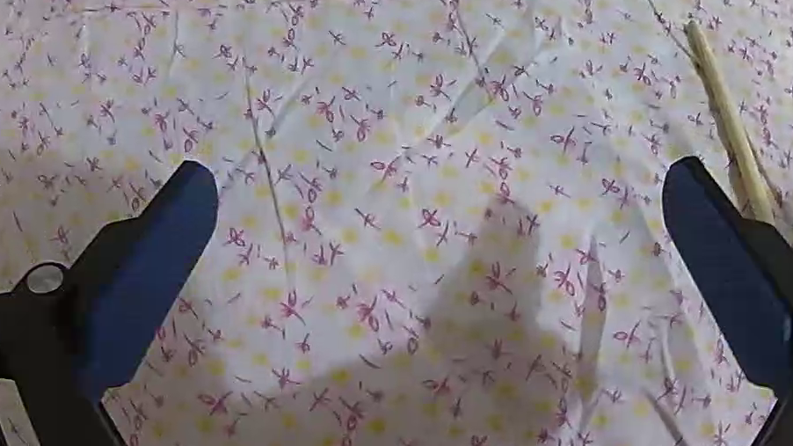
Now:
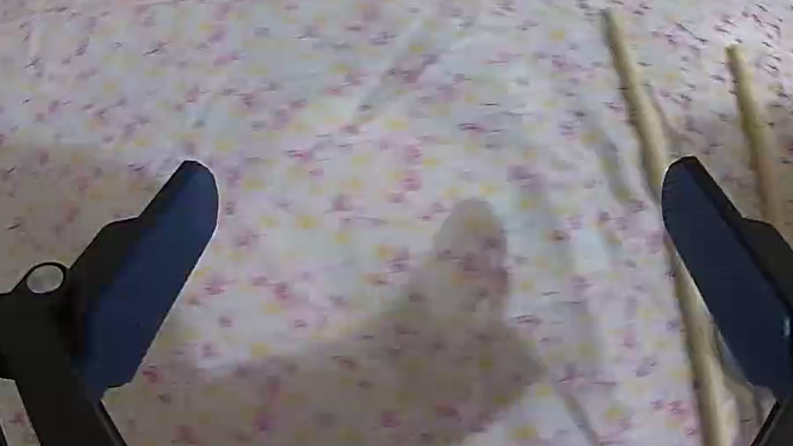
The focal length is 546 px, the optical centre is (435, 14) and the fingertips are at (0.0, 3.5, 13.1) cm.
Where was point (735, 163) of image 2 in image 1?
out of view
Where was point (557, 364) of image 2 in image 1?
[655, 381]
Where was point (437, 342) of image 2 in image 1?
[528, 363]
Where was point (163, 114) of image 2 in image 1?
[230, 121]
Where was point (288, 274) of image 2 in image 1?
[372, 293]
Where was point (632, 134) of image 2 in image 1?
[716, 148]
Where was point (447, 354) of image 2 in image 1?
[540, 374]
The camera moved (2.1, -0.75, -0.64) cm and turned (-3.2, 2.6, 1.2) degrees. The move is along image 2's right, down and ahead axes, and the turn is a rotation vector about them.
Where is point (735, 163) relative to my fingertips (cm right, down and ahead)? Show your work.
Match in image 1: out of view, so can't triangulate
Estimated depth ≈ 17.5 cm
Right of the camera ≈ 11.1 cm
Down from the camera ≈ 5.5 cm
From the fingertips = (right, down, depth) - fingertips = (11.1, 5.5, 17.5) - (0.0, 3.5, 13.1) = (11.1, 2.0, 4.4) cm
Between the fingers? no
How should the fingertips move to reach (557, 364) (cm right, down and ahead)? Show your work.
Match in image 1: (655, 381)
Lens distortion: too large to triangulate
Estimated depth ≈ 12.8 cm
Right of the camera ≈ 3.4 cm
Down from the camera ≈ 9.9 cm
From the fingertips = (right, down, depth) - fingertips = (3.4, 9.9, 12.8) - (0.0, 3.5, 13.1) = (3.4, 6.4, -0.3) cm
Between the fingers? no
